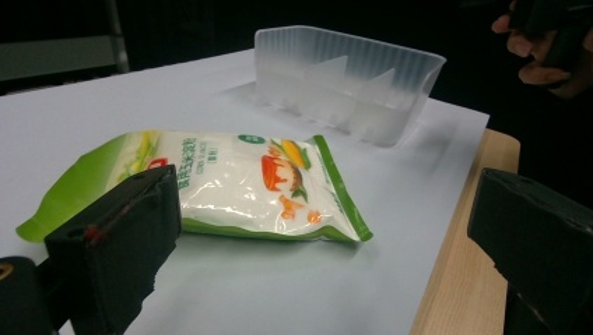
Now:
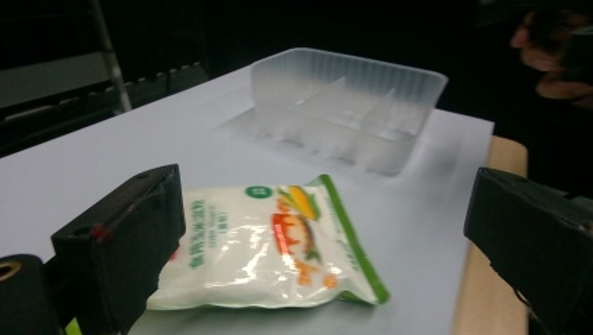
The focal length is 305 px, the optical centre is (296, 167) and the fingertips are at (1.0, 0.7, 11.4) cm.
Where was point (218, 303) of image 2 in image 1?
[200, 220]
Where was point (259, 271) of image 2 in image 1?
[244, 200]
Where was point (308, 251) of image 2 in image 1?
[294, 189]
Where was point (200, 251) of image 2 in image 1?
[187, 177]
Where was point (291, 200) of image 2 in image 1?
[283, 150]
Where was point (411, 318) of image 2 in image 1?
[393, 261]
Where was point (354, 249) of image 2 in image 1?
[341, 198]
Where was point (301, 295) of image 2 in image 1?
[284, 225]
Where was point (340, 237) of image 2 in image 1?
[329, 187]
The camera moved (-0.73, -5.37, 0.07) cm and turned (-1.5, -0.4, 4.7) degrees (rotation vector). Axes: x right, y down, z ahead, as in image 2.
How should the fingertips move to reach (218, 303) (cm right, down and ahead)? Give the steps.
Same point in image 1: (200, 220)
Lens distortion: small
Without the rotation = (200, 220) rotated by (1.5, 0.4, -4.7) degrees = (207, 219)
Parallax in y = 219 - 303 = -84 px
Pixels from centre = 219 - 167 = 52 px
Depth = (focal length * move down - pixels from centre * move ahead) / parallax = (305 * (-5.37) - 52 * 0.07) / (-84) = (-1637.85 - 3.64) / (-84) = -1641.49 / (-84) = 19.5 cm
Right of the camera = (x - centre x) * depth / focal length = (218 - 296) * 19.5 / 305 = -5.0 cm
Down from the camera = (y - centre y) * depth / focal length = (303 - 167) * 19.5 / 305 = 8.7 cm
From the fingertips = (right, down, depth) - fingertips = (-5.0, 8.7, 19.5) - (1.0, 0.7, 11.4) = (-6.0, 8.0, 8.1) cm
Would closing now pinch that exact spot? no
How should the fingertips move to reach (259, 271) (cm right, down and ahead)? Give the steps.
Same point in image 1: (244, 200)
Lens distortion: small
Without the rotation = (244, 200) rotated by (1.5, 0.4, -4.7) degrees = (249, 196)
Parallax in y = 196 - 271 = -75 px
Pixels from centre = 196 - 167 = 29 px
Depth = (focal length * move down - pixels from centre * move ahead) / parallax = (305 * (-5.37) - 29 * 0.07) / (-75) = (-1637.85 - 2.03) / (-75) = -1639.88 / (-75) = 21.9 cm
Right of the camera = (x - centre x) * depth / focal length = (259 - 296) * 21.9 / 305 = -2.7 cm
Down from the camera = (y - centre y) * depth / focal length = (271 - 167) * 21.9 / 305 = 7.5 cm
From the fingertips = (right, down, depth) - fingertips = (-2.7, 7.5, 21.9) - (1.0, 0.7, 11.4) = (-3.7, 6.8, 10.5) cm
Would closing now pinch that exact spot? no
